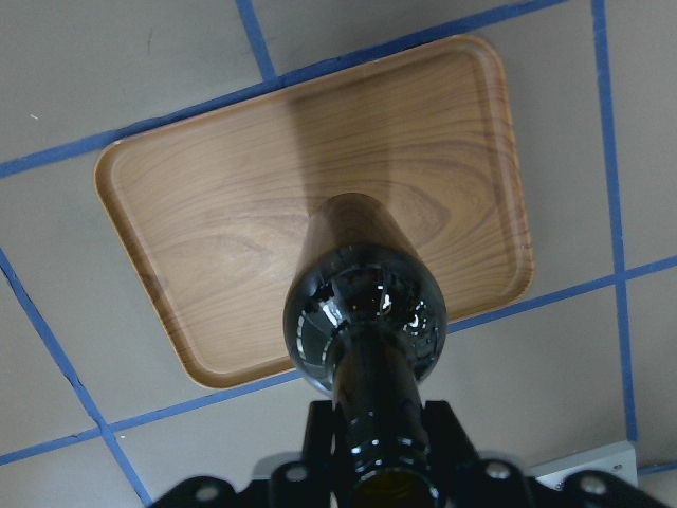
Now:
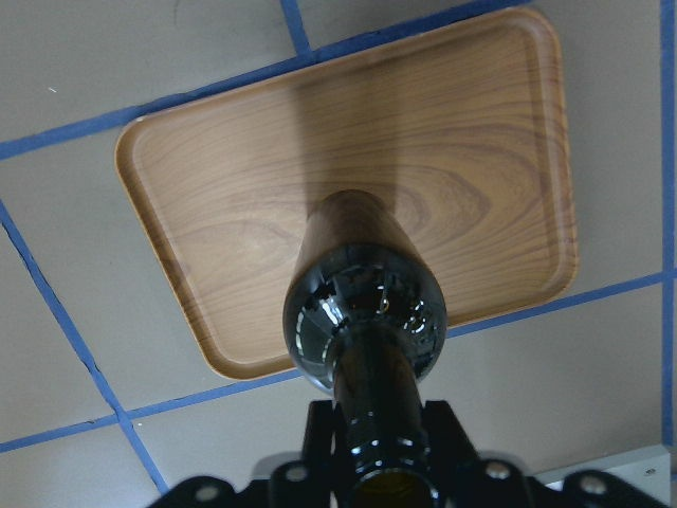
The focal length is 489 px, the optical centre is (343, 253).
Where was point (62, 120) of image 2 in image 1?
[44, 145]
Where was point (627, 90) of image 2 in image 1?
[569, 106]
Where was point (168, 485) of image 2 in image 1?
[152, 497]
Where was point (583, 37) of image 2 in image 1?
[526, 60]
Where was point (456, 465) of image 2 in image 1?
on the gripper
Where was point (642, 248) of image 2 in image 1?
[594, 252]
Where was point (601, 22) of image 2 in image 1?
[541, 46]
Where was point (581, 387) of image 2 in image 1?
[546, 387]
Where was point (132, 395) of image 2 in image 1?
[114, 408]
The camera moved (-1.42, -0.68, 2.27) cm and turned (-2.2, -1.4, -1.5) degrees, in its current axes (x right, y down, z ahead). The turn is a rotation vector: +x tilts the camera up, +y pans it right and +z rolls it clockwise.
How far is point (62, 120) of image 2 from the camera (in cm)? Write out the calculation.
Match in image 1: (44, 145)
Lens distortion: small
Without the rotation = (44, 145) rotated by (2.2, 1.4, 1.5) degrees = (61, 119)
Disparity in x = 61 - 62 = -1 px, too small to triangulate
Estimated depth ≈ 33.0 cm
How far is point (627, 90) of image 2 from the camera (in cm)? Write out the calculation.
Match in image 1: (569, 106)
Lens distortion: small
Without the rotation = (569, 106) rotated by (2.2, 1.4, 1.5) degrees = (591, 90)
Disparity in x = 591 - 627 = -36 px
Pixels from centre = 591 - 343 = 248 px
Depth = (focal length · move right - pixels from centre · move ahead) / disparity = (489 · (-1.42) - 248 · 2.27) / (-36) = (-694.38 - 562.96) / (-36) = -1257.34 / (-36) = 34.9 cm
